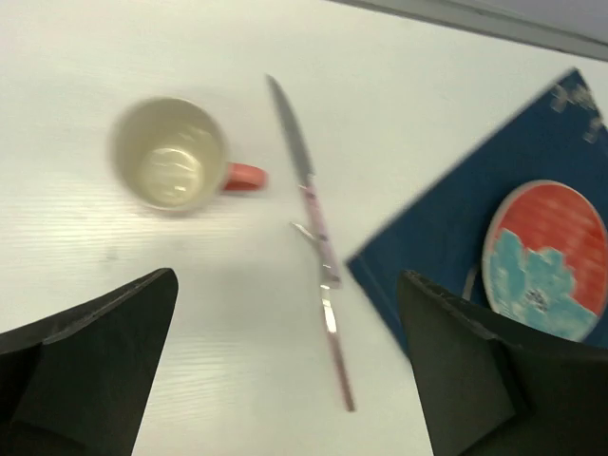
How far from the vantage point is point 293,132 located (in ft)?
1.29

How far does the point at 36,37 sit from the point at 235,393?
0.37m

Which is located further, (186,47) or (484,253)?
(484,253)

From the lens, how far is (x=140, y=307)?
0.380ft

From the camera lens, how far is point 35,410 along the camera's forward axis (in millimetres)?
71

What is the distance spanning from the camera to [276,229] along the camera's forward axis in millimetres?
384

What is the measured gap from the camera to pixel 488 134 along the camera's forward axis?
1.580 ft

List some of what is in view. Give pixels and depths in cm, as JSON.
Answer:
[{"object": "cup", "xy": [172, 166], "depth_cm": 35.0}]

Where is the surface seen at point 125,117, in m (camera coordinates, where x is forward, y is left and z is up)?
(0.255, 0.121, 0.081)

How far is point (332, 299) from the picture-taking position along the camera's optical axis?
40.2 cm

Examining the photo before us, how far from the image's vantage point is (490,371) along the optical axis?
3.03 inches

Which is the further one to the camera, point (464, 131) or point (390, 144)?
point (464, 131)

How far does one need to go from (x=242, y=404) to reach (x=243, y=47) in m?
0.36

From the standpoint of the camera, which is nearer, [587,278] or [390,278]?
[390,278]

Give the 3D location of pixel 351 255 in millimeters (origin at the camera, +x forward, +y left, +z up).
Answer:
(411, -57, -23)

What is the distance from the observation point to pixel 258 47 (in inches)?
15.14

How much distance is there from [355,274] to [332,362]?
9.8 centimetres
